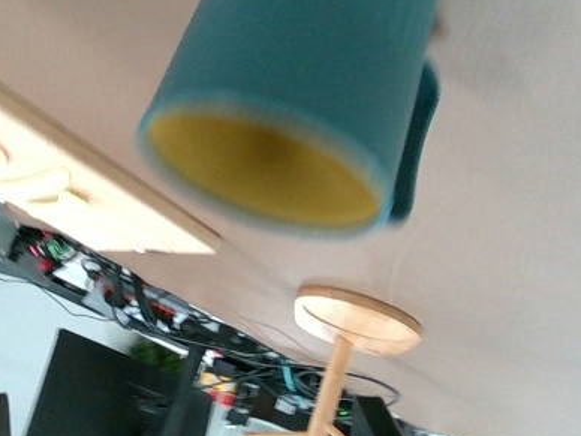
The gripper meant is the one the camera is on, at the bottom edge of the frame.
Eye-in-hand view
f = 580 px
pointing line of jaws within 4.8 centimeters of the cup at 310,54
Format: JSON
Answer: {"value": false}
